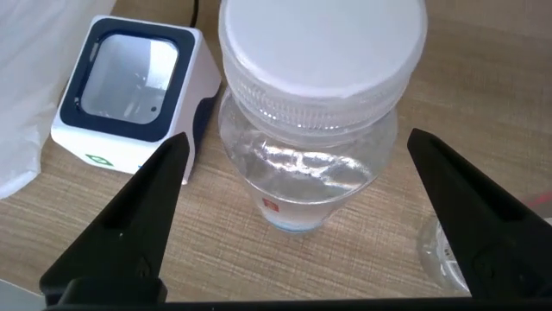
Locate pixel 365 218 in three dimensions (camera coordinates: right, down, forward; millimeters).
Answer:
(76, 54, 234)

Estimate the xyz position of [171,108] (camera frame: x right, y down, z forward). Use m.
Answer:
(-0.076, -0.034, 0.204)

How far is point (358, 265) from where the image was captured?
0.729ft

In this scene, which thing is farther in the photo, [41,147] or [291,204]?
[41,147]

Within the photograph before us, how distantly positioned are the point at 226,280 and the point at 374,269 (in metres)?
0.118

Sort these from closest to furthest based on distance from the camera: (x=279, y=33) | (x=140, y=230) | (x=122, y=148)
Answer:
(x=279, y=33)
(x=140, y=230)
(x=122, y=148)

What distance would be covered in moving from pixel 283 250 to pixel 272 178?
6.43 inches

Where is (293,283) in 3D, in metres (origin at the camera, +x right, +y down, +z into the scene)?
(0.015, 0.101, 0.219)

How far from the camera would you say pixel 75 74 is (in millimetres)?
213

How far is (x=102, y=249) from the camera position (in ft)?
0.226

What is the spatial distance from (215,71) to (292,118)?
21.5 centimetres

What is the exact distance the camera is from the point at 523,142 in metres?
0.251

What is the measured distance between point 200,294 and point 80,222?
0.399ft

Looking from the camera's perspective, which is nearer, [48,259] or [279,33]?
[279,33]

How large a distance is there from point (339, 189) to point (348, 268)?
0.546ft

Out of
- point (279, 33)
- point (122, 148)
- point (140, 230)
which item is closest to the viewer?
point (279, 33)

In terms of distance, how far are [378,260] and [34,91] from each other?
12.32 inches

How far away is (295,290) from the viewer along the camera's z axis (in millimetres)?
218

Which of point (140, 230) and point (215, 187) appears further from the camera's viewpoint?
point (215, 187)

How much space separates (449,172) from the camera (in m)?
0.091

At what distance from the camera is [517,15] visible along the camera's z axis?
291 millimetres

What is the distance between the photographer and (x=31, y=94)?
0.228m

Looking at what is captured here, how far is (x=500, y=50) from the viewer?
28.1 cm
